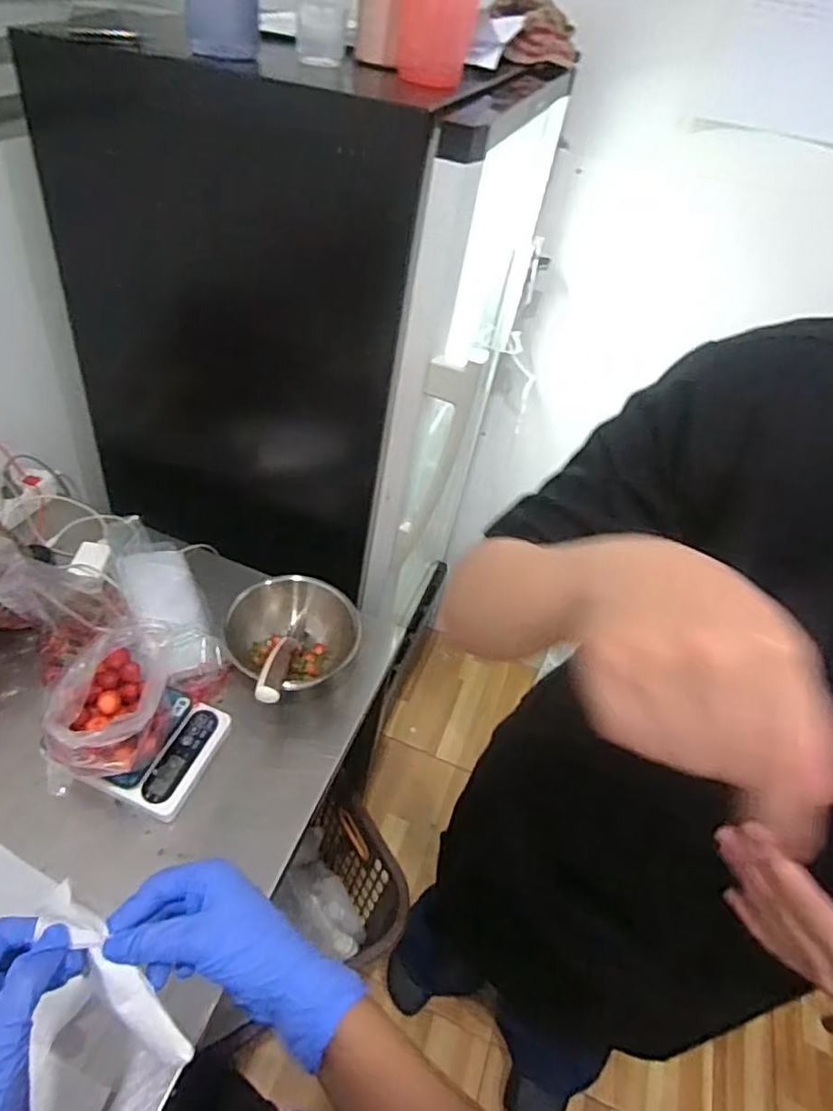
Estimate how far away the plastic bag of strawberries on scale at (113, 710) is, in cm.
67.3
